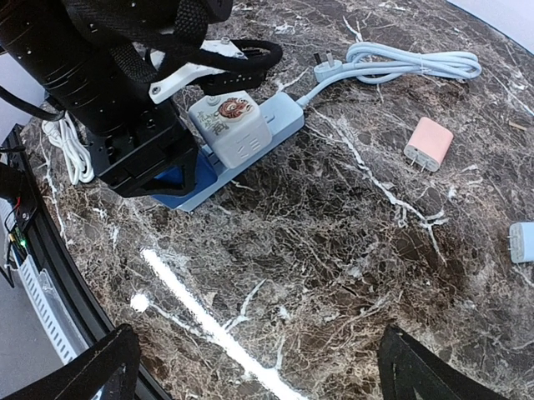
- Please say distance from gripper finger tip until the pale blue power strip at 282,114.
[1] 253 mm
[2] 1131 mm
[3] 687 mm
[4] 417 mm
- [1]
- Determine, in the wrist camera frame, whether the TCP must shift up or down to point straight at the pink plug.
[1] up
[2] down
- [1]
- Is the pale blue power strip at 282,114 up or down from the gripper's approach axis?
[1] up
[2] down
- [1]
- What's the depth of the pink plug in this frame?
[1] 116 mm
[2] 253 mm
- [2]
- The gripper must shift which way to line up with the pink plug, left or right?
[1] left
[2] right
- [2]
